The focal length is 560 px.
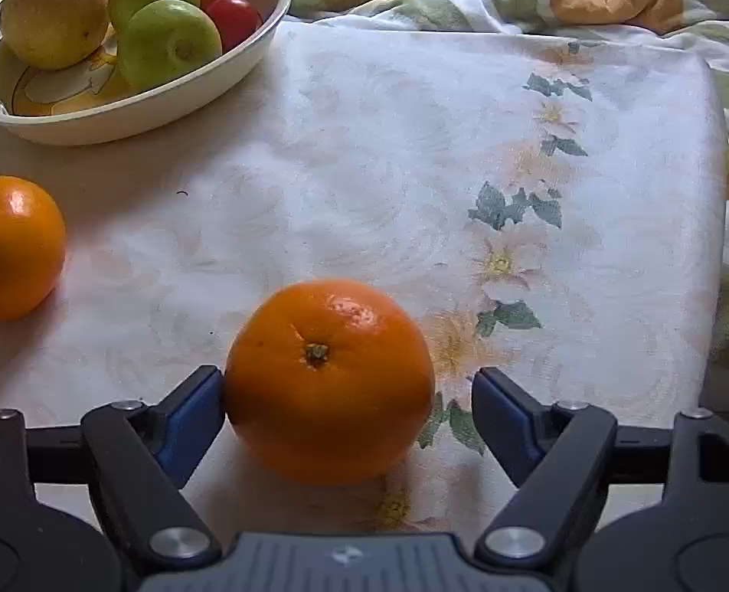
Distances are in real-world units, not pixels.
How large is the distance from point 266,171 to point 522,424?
0.554ft

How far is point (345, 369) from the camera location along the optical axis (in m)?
0.128

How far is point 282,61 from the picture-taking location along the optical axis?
287 mm

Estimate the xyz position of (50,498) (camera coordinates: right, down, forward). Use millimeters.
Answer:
(-94, 64, 147)

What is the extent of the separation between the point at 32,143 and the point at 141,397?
0.570ft

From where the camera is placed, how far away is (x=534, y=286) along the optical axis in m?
0.196

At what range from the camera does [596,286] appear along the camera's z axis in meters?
0.191

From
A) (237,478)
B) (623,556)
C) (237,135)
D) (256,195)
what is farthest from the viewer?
(237,135)

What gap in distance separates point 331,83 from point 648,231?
168mm

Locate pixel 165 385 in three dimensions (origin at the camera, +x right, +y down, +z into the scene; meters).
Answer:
(-0.065, 0.031, 0.180)

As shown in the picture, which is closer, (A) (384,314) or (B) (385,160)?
(A) (384,314)

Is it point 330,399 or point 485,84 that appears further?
point 485,84

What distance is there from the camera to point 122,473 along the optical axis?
0.239ft

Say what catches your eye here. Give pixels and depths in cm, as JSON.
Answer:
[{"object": "large orange", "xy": [328, 381], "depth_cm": 12.6}]

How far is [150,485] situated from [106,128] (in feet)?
0.680

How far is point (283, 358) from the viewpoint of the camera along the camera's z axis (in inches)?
5.06

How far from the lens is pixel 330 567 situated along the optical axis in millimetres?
54

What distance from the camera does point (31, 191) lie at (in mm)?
186
